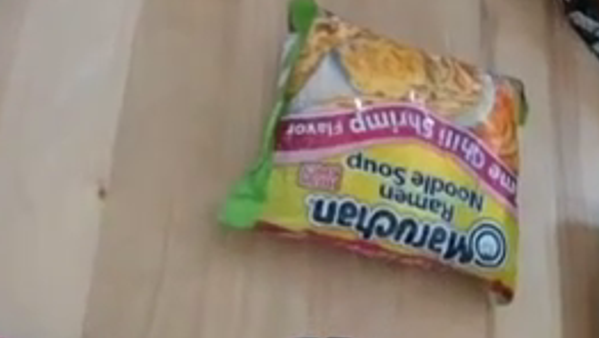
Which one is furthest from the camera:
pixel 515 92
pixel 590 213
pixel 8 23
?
pixel 590 213

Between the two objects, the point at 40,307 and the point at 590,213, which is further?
the point at 590,213

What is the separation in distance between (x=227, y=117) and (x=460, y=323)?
0.477 ft

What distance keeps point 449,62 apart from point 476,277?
10.1cm

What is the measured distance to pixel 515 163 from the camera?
355mm

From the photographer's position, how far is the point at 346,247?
1.087 ft

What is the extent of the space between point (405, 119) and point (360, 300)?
0.082 metres

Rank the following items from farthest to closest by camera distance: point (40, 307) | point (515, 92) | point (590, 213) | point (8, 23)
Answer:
point (590, 213) > point (515, 92) > point (8, 23) > point (40, 307)

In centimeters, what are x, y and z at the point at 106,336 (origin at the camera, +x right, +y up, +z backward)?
(-7.4, -6.4, -27.6)

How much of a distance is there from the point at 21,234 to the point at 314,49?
0.147 meters

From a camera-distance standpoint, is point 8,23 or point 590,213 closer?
point 8,23

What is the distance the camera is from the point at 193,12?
0.351 m

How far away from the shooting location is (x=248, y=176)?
314 mm

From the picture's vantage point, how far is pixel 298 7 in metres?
0.347

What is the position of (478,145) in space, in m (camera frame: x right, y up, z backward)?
(0.081, 0.010, -0.343)

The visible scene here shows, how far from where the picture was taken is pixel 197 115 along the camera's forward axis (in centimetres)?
33.1

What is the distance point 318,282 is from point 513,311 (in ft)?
0.351

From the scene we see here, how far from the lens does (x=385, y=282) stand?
339 mm

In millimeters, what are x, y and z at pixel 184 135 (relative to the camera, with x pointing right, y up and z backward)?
(-50, 14, -323)

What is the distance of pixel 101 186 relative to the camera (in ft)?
0.979

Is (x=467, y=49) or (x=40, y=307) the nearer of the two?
(x=40, y=307)

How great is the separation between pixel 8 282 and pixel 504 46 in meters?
0.299

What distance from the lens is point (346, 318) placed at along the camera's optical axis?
32.3 centimetres
